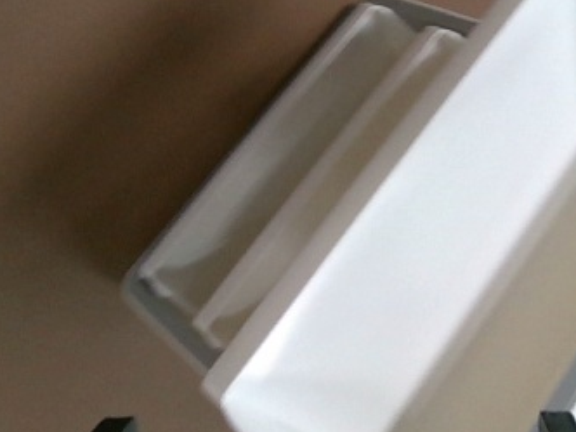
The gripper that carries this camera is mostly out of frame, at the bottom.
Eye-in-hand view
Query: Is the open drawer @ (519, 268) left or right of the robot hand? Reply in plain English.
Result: The open drawer @ (519, 268) lies to the gripper's right.
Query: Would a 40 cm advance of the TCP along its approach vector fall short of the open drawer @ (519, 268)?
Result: no
